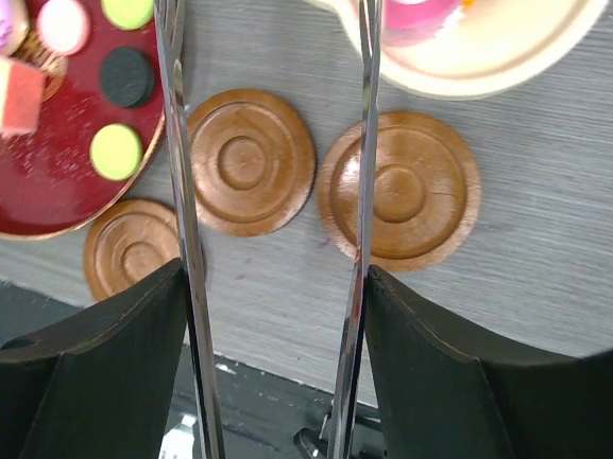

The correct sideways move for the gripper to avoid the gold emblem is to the right.
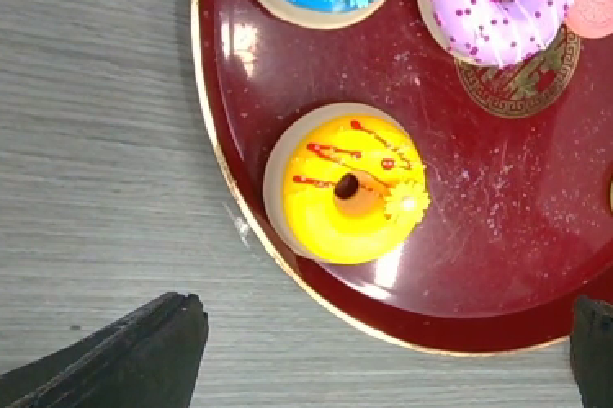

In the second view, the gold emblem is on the right.
